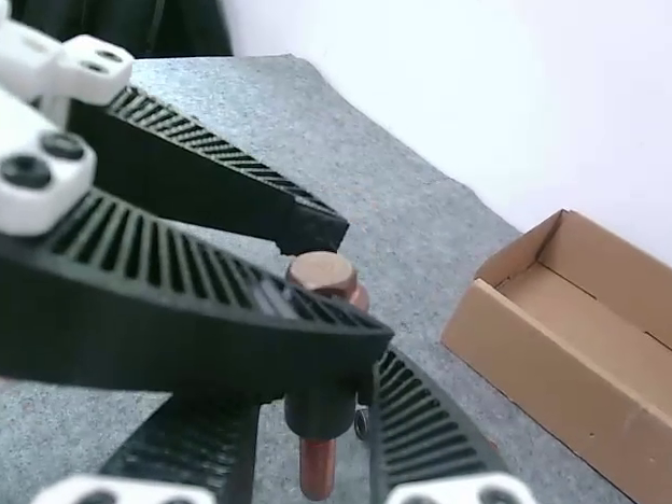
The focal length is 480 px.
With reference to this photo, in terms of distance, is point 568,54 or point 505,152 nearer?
point 568,54

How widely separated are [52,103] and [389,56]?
0.57 metres

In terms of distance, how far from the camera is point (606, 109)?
0.44m

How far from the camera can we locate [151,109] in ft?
0.37

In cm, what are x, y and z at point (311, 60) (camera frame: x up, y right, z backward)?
(28.3, -3.6, -72.1)

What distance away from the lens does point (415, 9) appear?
0.56m

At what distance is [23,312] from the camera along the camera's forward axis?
0.204 ft

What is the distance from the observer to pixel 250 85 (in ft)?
2.07

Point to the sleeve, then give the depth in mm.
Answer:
(321, 411), 124 mm

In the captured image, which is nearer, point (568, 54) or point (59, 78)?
point (59, 78)

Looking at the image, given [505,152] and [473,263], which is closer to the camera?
[473,263]

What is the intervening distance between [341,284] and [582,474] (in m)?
0.29

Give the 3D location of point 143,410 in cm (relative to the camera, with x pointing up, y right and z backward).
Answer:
(-9.1, -11.0, -28.3)

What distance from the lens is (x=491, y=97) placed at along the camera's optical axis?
0.52 m

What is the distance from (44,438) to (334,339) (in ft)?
0.79

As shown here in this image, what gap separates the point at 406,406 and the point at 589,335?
37.9 centimetres

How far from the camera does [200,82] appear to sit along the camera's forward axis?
0.60 m

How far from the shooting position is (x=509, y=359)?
325 mm
